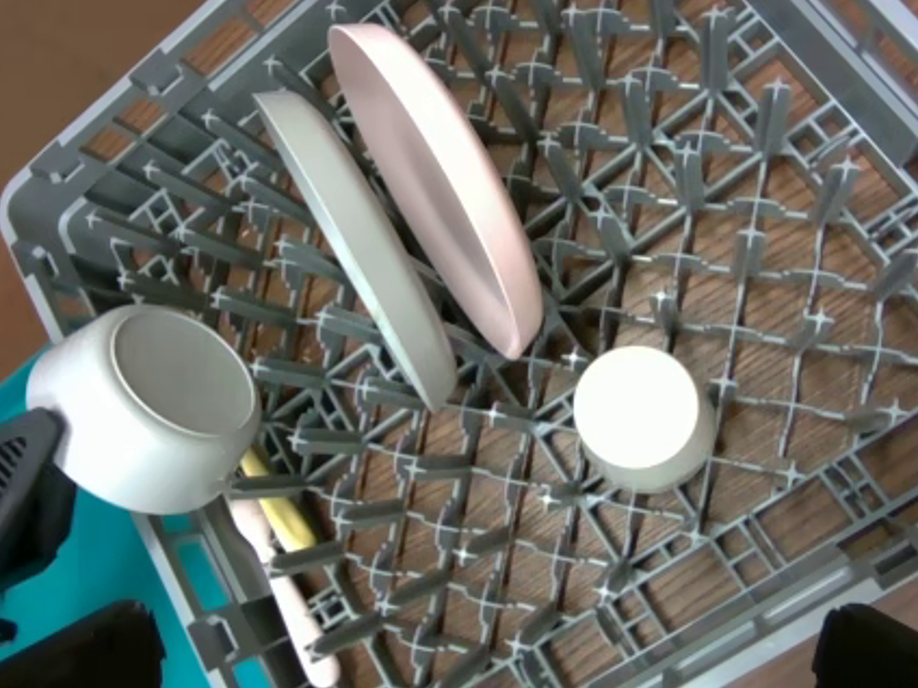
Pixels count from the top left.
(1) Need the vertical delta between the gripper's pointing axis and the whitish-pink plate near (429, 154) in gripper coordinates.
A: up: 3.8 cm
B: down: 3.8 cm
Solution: A: up: 3.8 cm
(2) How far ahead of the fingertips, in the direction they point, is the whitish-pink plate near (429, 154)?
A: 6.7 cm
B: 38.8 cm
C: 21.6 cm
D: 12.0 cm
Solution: C: 21.6 cm
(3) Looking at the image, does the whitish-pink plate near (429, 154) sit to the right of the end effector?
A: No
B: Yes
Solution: A: No
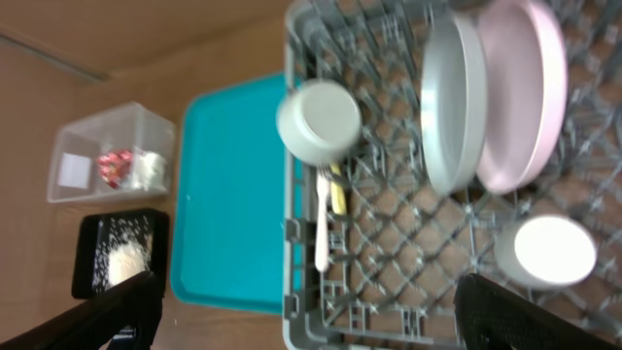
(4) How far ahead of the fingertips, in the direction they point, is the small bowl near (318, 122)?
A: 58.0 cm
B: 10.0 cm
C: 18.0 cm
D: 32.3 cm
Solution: D: 32.3 cm
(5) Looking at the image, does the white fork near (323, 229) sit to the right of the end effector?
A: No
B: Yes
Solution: B: Yes
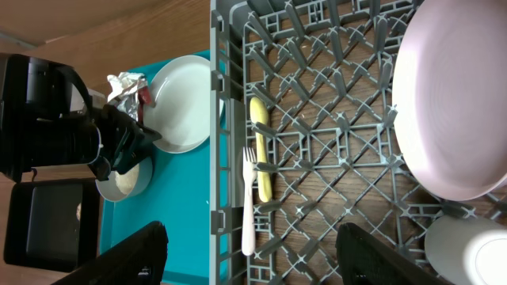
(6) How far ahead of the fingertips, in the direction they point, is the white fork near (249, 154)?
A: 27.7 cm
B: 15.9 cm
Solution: A: 27.7 cm
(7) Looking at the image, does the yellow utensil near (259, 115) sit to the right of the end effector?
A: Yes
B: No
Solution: A: Yes
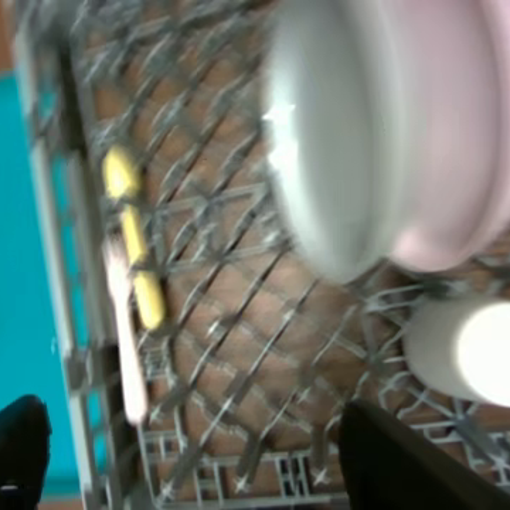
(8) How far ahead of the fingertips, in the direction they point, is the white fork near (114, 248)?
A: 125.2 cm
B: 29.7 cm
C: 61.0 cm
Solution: B: 29.7 cm
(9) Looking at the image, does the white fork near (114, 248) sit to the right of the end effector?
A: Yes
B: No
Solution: B: No
